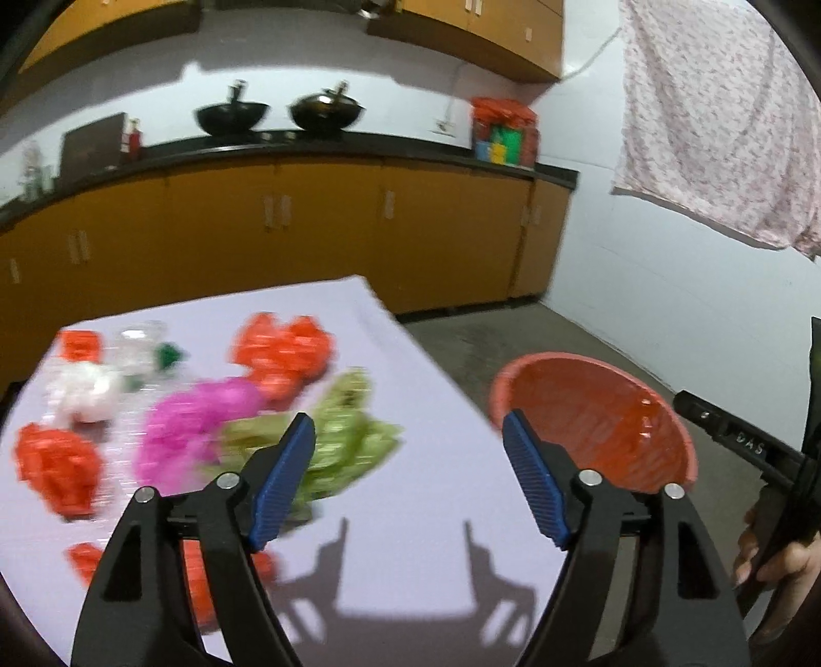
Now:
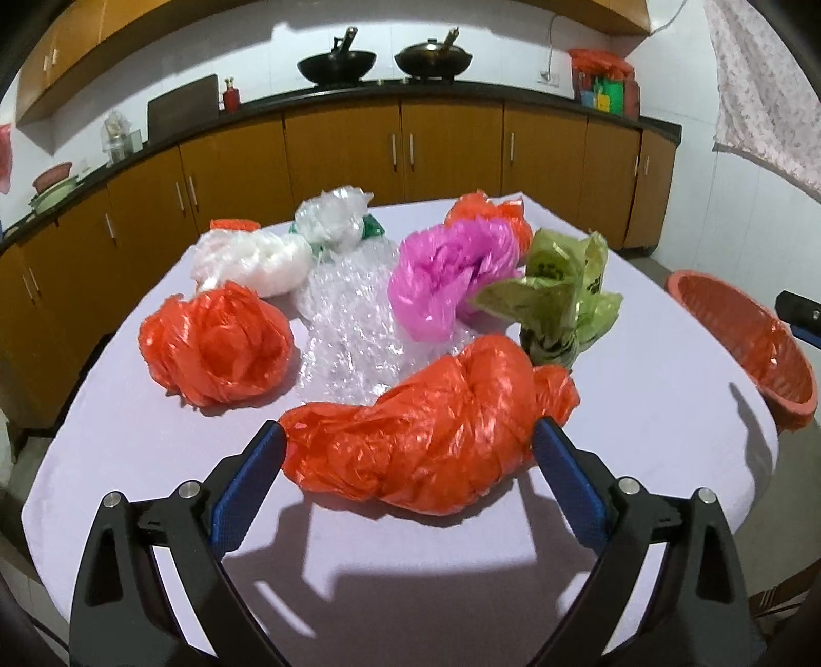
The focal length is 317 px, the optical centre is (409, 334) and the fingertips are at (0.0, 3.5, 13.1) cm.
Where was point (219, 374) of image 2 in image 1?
[60, 496]
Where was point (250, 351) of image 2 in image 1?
[73, 486]
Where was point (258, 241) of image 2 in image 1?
[83, 374]
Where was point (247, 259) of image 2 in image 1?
[76, 392]
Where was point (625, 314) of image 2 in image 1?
[408, 440]
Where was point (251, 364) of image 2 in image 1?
[77, 492]
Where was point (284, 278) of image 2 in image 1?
[101, 411]
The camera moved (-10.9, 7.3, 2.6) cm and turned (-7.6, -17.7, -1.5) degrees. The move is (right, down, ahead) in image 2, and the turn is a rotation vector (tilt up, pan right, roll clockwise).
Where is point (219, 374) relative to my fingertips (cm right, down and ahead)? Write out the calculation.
Match in image 1: (60, 496)
Lens distortion: too large to triangulate
Depth by eye ≈ 15.3 cm
Right of the camera ≈ -10.6 cm
Down from the camera ≈ 2.3 cm
From the fingertips = (right, down, depth) - fingertips = (-10.6, 2.3, 15.3) - (0.0, 3.5, 13.1) = (-10.6, -1.2, 2.2) cm
Between the fingers? no
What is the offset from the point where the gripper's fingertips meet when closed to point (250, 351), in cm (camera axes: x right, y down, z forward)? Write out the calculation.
Match in image 1: (73, 486)
Lens distortion: too large to triangulate
Depth by eye ≈ 15.3 cm
Right of the camera ≈ -8.5 cm
Down from the camera ≈ 0.9 cm
From the fingertips = (right, down, depth) - fingertips = (-8.5, 0.9, 15.3) - (0.0, 3.5, 13.1) = (-8.5, -2.6, 2.2) cm
Between the fingers? no
